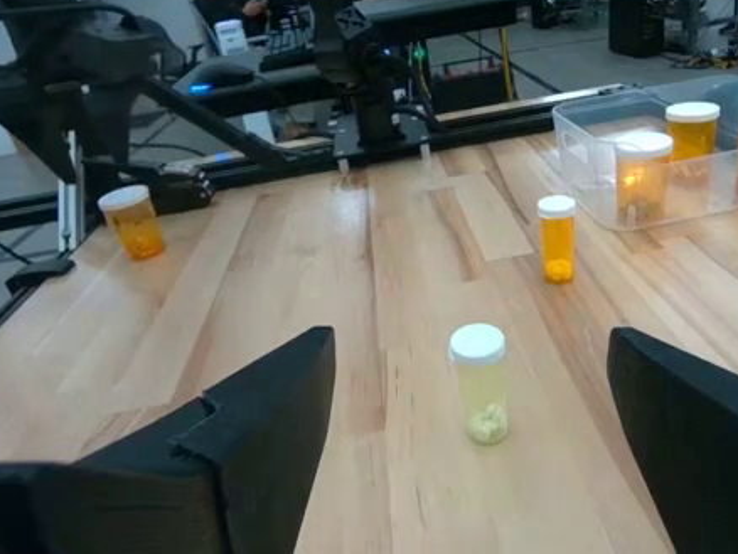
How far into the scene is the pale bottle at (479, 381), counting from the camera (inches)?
Around 10.8 in.

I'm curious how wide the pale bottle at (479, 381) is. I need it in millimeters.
That'd be about 24 mm.

